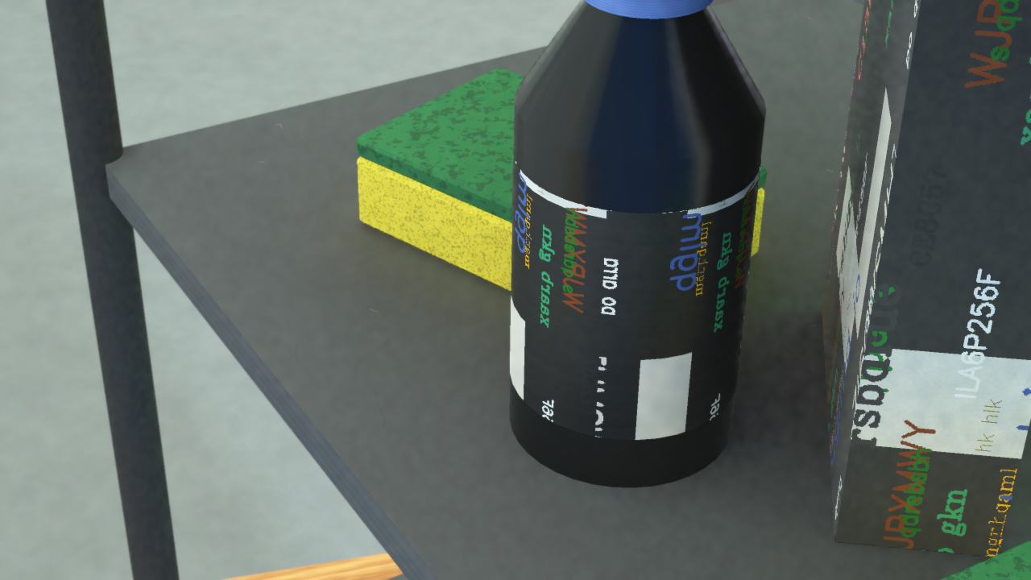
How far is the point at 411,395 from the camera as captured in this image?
0.431m

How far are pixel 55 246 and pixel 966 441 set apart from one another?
6.856ft

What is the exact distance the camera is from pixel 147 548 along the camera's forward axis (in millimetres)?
624

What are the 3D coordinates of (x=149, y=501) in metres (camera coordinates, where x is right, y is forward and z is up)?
(-0.138, 0.612, -0.079)

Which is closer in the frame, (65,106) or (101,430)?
(65,106)

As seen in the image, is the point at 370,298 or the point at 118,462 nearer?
the point at 370,298

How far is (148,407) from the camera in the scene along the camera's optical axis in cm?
59.2

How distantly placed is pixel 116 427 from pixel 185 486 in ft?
4.302

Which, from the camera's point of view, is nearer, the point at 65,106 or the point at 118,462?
the point at 65,106

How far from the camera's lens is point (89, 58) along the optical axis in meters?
0.514

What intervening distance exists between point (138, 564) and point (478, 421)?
0.259 metres

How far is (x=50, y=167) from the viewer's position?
2.503 m

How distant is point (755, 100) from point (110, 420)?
0.317 metres

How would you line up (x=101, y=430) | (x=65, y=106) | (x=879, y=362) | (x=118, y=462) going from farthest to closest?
(x=101, y=430) > (x=118, y=462) > (x=65, y=106) > (x=879, y=362)

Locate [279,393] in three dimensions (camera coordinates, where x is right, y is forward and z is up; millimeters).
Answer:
(-63, 438, -28)

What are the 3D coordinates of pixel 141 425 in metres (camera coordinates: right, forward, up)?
(-0.136, 0.594, -0.049)

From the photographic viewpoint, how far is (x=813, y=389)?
43.6cm

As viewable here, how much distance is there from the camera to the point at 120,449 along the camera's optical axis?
1.966 ft

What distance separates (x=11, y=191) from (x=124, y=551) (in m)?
0.856

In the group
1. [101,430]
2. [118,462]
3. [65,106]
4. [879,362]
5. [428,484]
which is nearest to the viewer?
[879,362]

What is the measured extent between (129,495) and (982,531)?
34.5 centimetres

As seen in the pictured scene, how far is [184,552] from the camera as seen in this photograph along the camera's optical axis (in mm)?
1779

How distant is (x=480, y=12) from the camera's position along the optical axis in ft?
9.936
